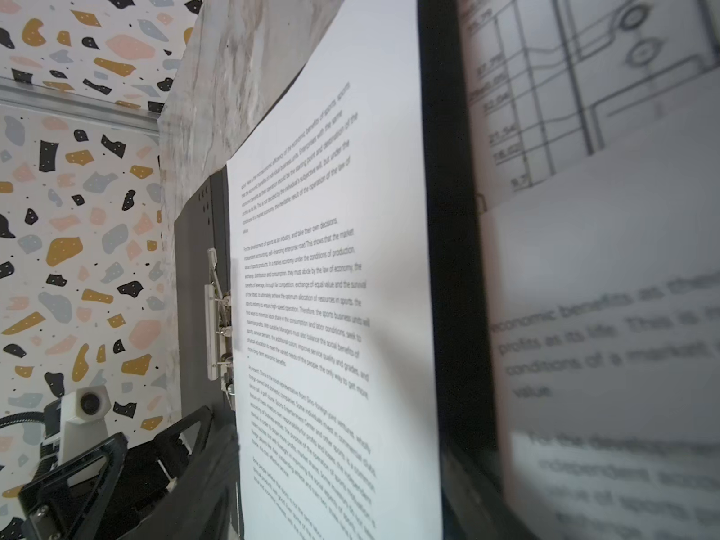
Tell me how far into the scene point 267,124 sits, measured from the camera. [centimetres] 19.3 centimetres
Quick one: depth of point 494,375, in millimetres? 90 millimetres
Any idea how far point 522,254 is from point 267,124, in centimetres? 17.3 centimetres
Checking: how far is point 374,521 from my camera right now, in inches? 4.9 inches
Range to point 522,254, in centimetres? 8.4 centimetres
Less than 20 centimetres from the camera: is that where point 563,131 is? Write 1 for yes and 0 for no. 1
